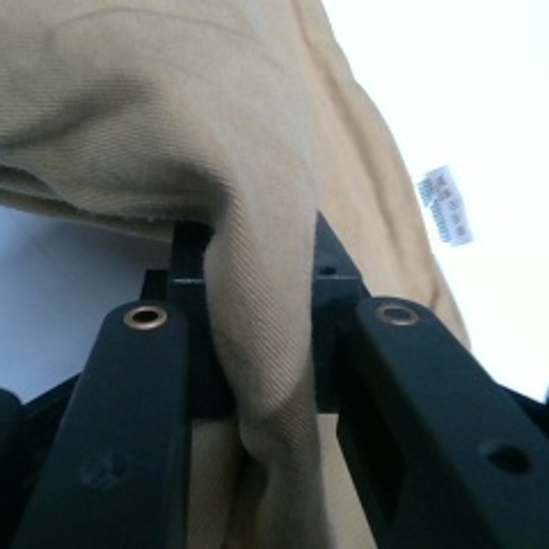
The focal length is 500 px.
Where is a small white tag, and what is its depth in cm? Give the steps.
Location: (440, 200)
Edge pixels: (429, 174), (461, 243)
Apparent size = sqrt((461 - 429)**2 + (243 - 174)**2) = 76 px
Physical size ~ 3.1 cm
Depth = focal length * physical size / apparent size = 500 * 3.1 / 76 = 20.4 cm
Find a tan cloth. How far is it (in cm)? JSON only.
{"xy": [131, 115], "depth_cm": 7.6}
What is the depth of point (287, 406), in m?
0.076
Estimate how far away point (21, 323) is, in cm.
15.2
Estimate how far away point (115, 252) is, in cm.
16.5
